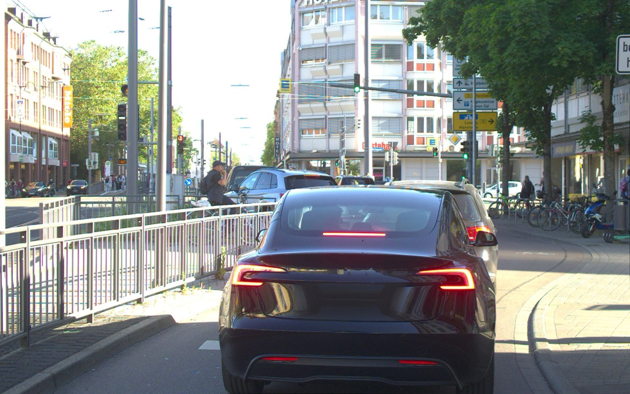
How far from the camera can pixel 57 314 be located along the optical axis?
36.2 ft

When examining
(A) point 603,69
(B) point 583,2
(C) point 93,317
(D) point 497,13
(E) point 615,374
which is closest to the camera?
(E) point 615,374

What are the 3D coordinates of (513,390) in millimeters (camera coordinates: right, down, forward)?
(1467, 1434, 8213)

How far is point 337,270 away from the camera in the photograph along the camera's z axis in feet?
22.7

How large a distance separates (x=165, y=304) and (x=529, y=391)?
4.92 metres

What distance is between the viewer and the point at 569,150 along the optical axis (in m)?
46.0

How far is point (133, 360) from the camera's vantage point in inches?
362

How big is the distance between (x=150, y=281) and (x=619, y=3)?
22.4 metres

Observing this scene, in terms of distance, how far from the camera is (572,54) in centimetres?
2738

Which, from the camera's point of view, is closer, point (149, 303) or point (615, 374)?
point (615, 374)

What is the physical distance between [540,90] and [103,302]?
24.3 m

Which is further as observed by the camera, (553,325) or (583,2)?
(583,2)

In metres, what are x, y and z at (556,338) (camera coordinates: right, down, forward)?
(2.31, 1.37, 10.63)

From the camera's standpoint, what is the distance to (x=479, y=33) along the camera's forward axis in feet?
111

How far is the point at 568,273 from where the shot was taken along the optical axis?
691 inches

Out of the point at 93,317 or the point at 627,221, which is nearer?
the point at 93,317

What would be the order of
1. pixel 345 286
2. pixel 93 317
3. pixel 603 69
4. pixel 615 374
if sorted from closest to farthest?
pixel 345 286
pixel 615 374
pixel 93 317
pixel 603 69

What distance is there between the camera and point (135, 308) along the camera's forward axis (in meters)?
11.5

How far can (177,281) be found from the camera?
41.5ft

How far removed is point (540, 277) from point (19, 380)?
35.3 ft

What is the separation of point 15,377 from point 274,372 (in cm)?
202

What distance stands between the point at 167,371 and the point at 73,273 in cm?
153

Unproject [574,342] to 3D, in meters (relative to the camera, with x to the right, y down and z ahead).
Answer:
(2.39, 1.36, 10.31)
